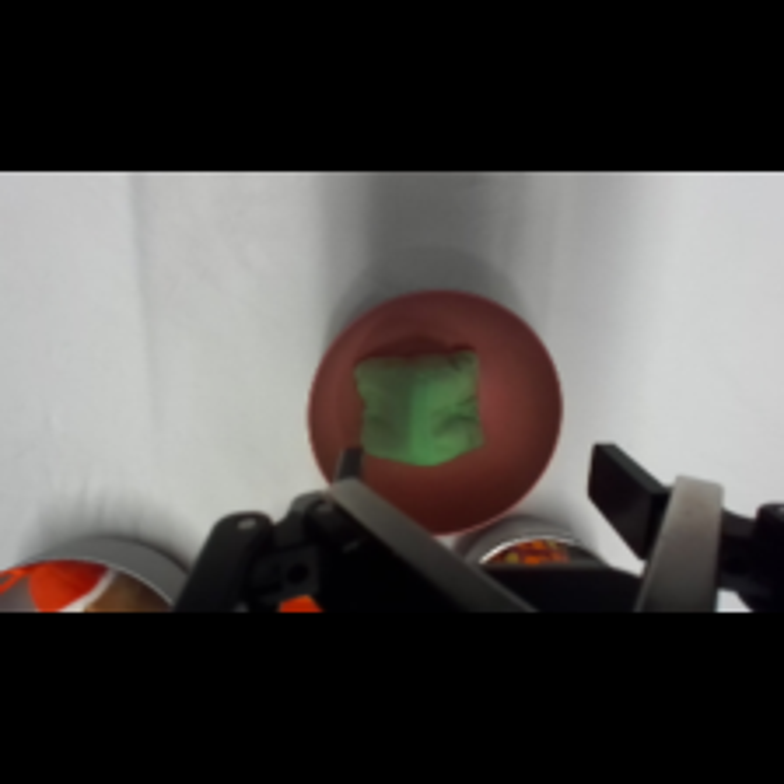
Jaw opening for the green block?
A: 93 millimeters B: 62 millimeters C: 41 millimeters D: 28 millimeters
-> A
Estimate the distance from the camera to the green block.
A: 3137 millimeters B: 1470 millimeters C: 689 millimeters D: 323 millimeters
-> D
